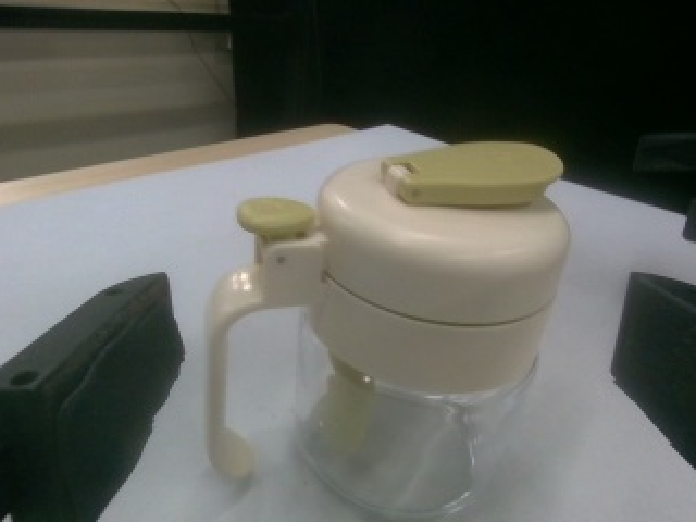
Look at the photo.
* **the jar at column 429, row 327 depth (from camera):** 12 centimeters
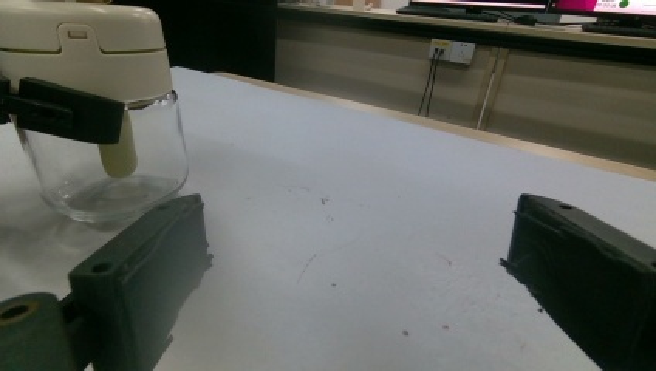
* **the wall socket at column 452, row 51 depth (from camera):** 133 centimeters
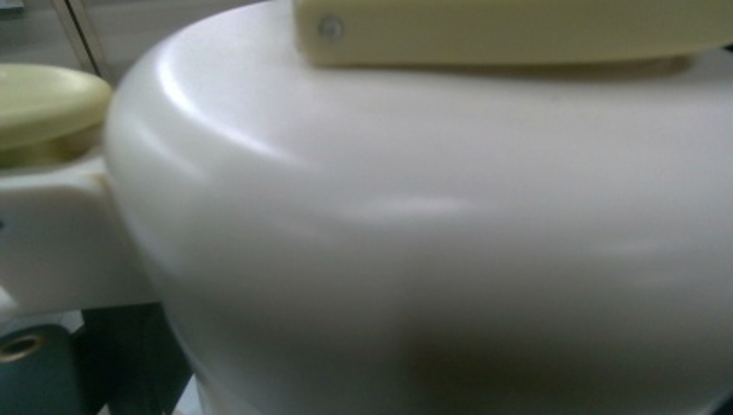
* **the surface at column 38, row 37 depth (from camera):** 98 centimeters
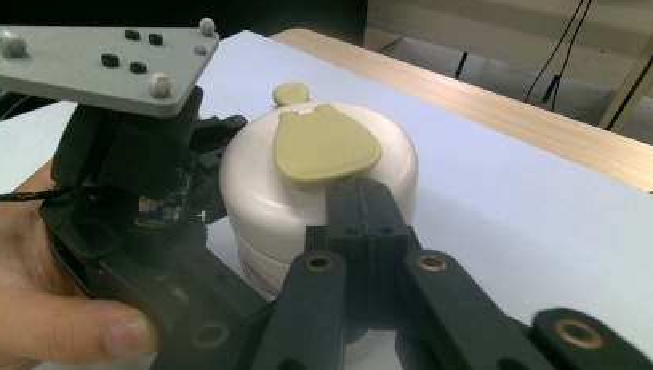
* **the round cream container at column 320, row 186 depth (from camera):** 10 centimeters
